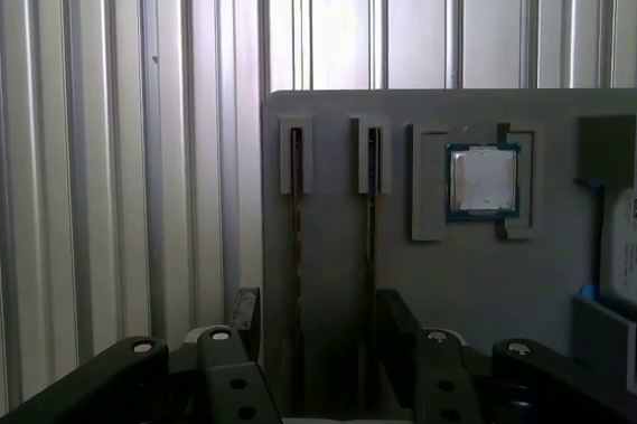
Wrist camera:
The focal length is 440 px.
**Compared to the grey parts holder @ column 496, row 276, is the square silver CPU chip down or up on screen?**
up

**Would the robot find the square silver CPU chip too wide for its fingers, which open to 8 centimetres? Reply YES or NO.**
NO.

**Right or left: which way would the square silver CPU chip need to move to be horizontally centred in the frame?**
left

